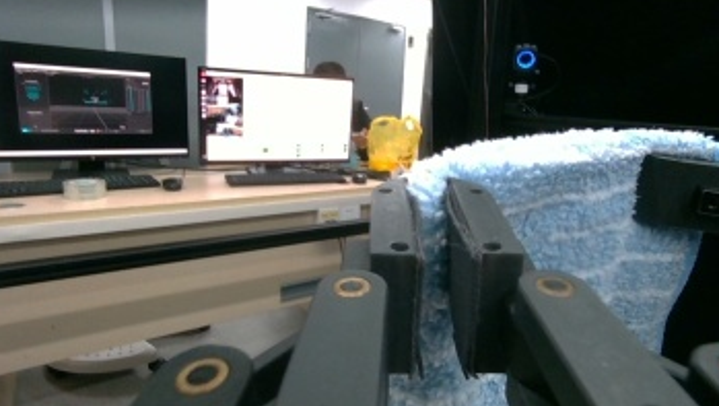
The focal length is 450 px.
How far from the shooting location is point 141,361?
5.500ft

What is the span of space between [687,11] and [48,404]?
7.305 feet

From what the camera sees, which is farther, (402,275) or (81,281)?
(81,281)

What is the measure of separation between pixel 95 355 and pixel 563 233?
1.87 m

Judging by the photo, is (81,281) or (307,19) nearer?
(81,281)

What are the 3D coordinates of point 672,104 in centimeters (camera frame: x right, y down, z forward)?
(81.7, -25.8, 111.1)

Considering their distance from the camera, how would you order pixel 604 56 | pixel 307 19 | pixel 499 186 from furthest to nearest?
pixel 307 19
pixel 604 56
pixel 499 186

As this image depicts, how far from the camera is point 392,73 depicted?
5493 mm

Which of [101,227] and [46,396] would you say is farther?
[46,396]

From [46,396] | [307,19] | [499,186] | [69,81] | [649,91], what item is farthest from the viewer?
[307,19]

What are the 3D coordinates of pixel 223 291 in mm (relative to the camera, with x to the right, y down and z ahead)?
(-434, 283, 1465)

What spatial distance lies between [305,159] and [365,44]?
3743mm

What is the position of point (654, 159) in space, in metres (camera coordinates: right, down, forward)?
(0.100, -0.015, 0.145)

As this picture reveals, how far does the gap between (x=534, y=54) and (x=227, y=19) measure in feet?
12.18

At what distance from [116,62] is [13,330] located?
84.7 centimetres

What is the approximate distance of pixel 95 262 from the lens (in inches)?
36.86

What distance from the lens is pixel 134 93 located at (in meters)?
1.53

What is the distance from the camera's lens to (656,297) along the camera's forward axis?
0.17m

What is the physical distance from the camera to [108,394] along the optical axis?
1.60 meters

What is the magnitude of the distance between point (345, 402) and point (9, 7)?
1.96 meters

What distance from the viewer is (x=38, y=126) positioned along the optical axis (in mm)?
1423

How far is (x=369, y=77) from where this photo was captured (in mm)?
5336

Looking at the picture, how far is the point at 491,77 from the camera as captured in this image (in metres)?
1.42
